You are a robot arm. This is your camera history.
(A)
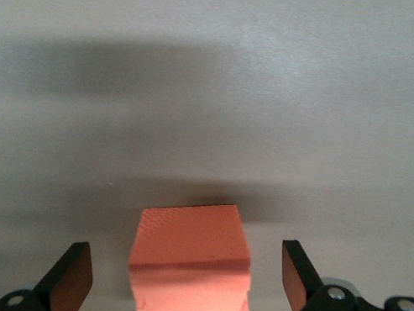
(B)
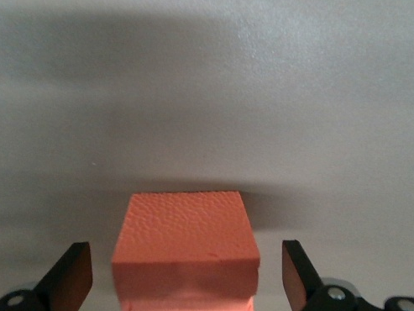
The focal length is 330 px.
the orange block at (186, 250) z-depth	135 millimetres
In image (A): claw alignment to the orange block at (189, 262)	right 2 millimetres / down 2 millimetres
